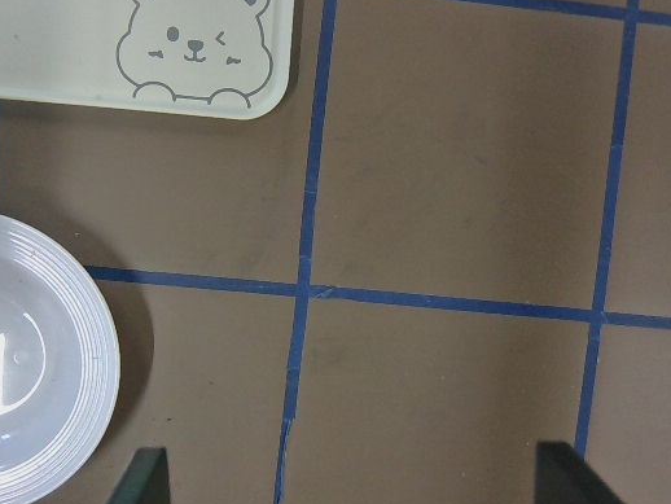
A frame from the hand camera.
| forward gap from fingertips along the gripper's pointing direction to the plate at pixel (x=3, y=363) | 29cm |
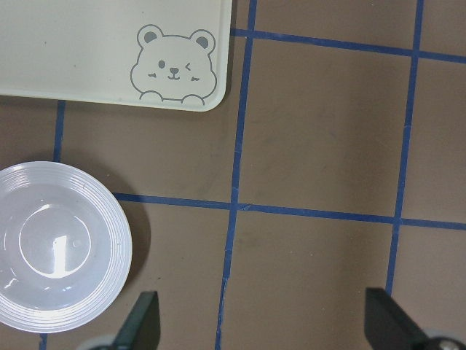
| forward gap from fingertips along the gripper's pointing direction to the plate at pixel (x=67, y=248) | 29cm |
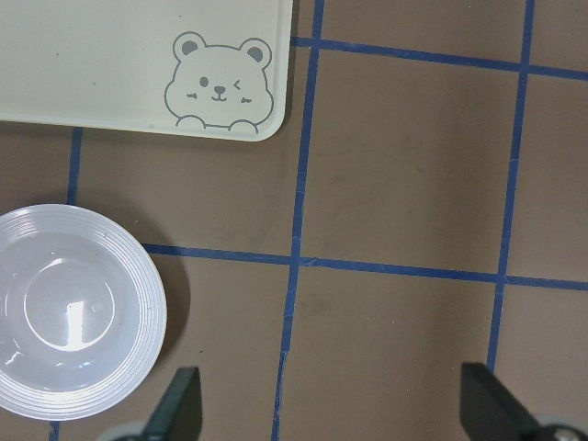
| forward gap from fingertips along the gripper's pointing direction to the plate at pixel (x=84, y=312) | 29cm |
